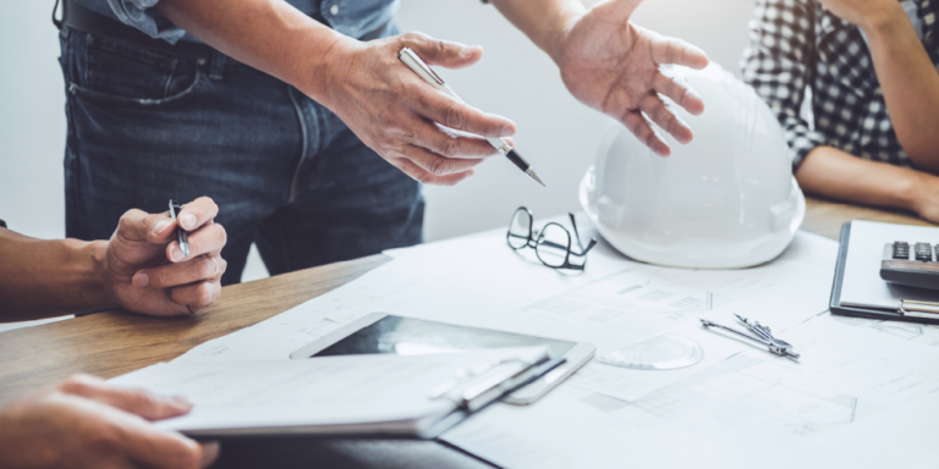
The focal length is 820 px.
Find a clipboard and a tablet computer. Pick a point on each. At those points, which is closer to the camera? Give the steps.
Clipboard: pixel (341, 393), depth ≈ 48.6 cm
Tablet computer: pixel (444, 342), depth ≈ 62.7 cm
Depths: 48.6 < 62.7
Answer: clipboard
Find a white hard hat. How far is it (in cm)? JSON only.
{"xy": [699, 185], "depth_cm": 81.4}
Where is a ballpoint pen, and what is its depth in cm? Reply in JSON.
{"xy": [449, 92], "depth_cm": 66.2}
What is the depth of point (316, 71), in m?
0.693
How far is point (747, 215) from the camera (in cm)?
81.7
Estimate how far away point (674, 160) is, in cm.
82.3
